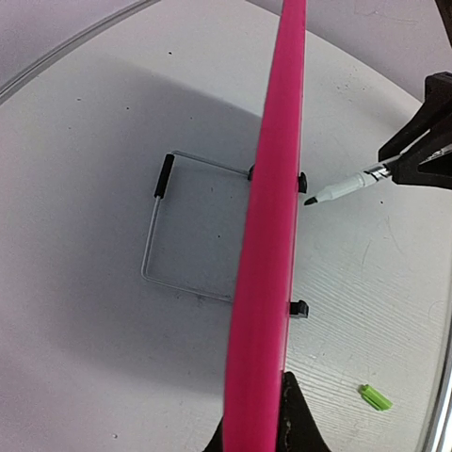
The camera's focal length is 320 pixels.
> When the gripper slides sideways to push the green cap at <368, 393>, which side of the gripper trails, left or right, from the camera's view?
left
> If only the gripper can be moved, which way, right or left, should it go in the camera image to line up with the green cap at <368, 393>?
right
